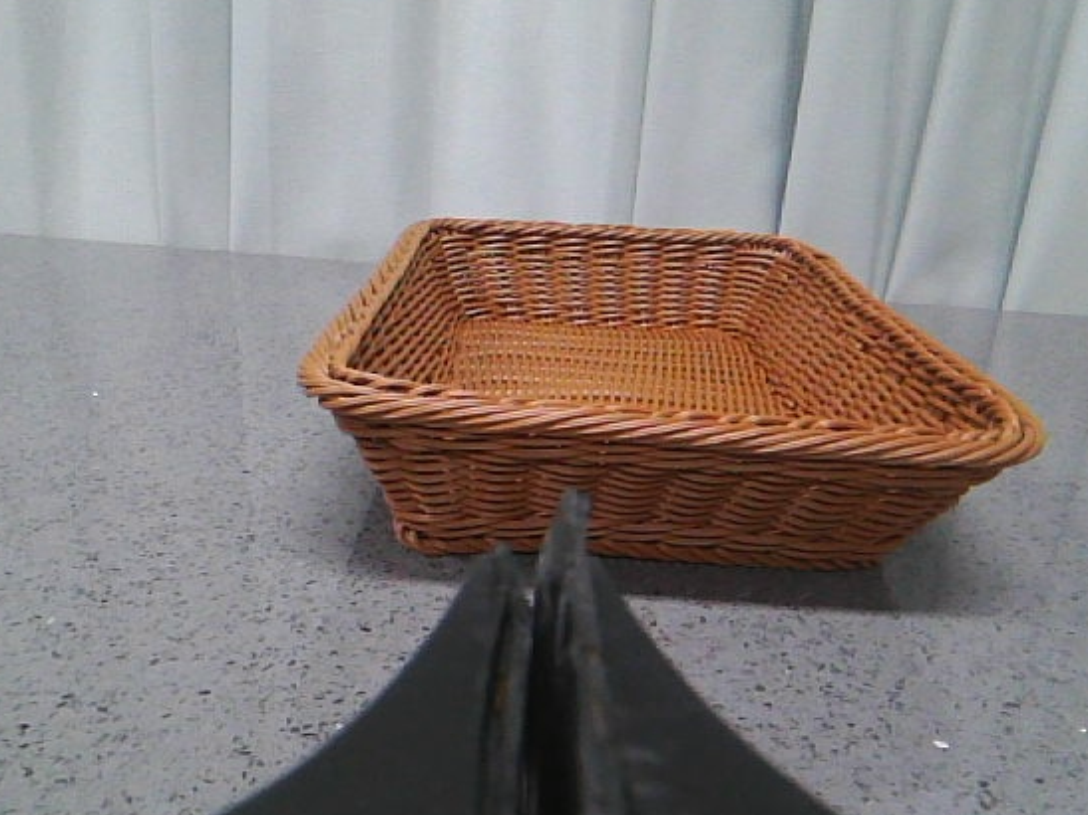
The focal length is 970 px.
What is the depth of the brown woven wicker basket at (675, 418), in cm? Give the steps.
Physical size ≈ 24.1 cm
Edges: (299, 381), (1026, 407)
Size in pixels = √((1026 − 299)² + (407 − 381)²) = 727 px
Distance = focal length × physical size / size in pixels = 970 × 24.1 / 727 = 32.2 cm
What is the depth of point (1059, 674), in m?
0.300
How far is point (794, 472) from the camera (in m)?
0.300
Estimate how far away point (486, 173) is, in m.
0.759
